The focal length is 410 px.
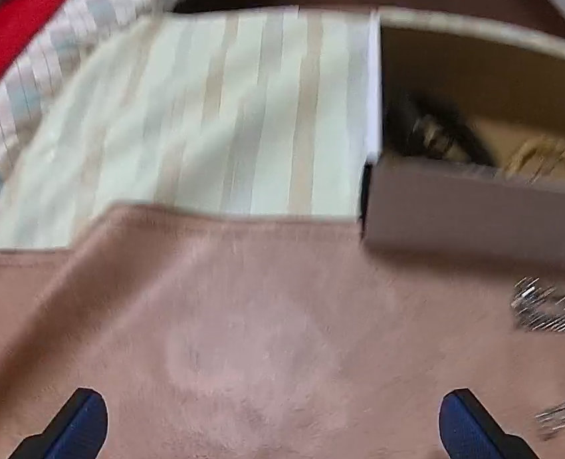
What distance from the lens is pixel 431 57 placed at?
9.00 inches

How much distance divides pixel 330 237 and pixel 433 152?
78 mm

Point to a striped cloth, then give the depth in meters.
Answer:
(215,107), 0.280 meters

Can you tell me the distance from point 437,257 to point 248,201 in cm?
11.1

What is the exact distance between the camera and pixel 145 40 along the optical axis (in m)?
0.350

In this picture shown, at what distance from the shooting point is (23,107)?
0.305m

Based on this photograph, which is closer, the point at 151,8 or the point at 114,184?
the point at 114,184

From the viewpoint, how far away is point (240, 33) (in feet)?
1.099

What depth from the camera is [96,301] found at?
7.96 inches

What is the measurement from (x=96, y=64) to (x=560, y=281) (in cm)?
40.6

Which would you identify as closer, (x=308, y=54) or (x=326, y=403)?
(x=326, y=403)

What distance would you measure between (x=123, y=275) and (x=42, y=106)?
0.222m

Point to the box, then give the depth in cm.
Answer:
[520, 220], 16.7 cm

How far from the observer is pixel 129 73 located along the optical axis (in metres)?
0.324

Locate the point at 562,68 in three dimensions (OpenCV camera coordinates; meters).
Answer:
(0.181, -0.110, 0.205)

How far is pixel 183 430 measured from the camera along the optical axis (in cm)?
17.3

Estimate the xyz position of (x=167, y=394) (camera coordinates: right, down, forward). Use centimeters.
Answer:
(-5.6, 8.0, 18.3)

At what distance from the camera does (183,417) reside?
0.177 meters

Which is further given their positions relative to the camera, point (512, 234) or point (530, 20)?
point (530, 20)
